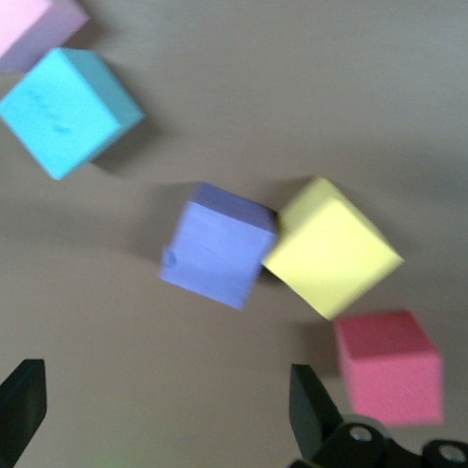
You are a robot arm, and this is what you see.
1. Toward the yellow block at pixel (331, 254): must the light blue block at pixel (70, 108) shift left or right in the frame?
right
2. right or left: gripper position relative to the pink block at pixel (9, 13) in the photo?
right
3. I need the purple block at pixel (225, 235) at the yellow block at pixel (331, 254). Do I move it left or right in the picture?
right
4. If the gripper were moved 7cm forward, would its fingertips pass beyond the yellow block at pixel (331, 254)?
nope
